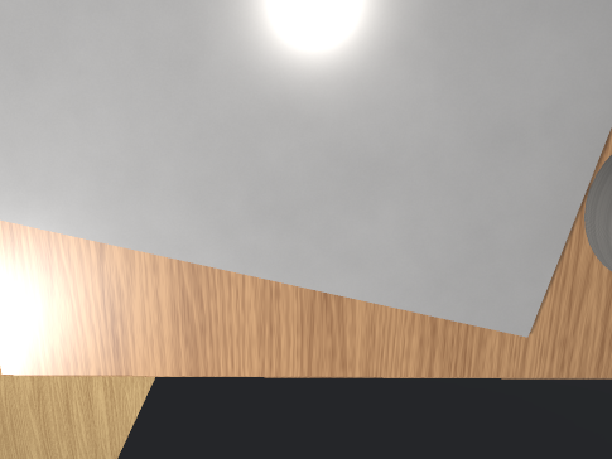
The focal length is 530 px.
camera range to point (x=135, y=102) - 24.3 centimetres
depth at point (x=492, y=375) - 28.9 centimetres
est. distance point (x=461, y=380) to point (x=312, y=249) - 46.4 centimetres
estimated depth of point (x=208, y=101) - 24.3 centimetres
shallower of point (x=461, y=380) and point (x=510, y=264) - Point (x=510, y=264)
